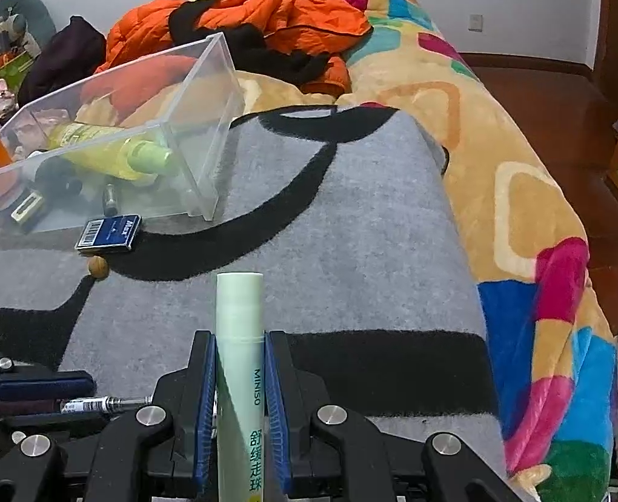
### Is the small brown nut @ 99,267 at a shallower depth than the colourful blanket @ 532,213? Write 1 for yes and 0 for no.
1

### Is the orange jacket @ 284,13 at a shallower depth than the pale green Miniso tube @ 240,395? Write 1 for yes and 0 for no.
0

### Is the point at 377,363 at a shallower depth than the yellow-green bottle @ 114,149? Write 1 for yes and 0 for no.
1

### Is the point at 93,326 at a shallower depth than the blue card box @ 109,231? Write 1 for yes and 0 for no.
1

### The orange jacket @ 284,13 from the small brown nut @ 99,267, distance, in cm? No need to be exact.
~71 centimeters

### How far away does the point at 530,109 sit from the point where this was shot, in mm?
I'd estimate 1463 millimeters.

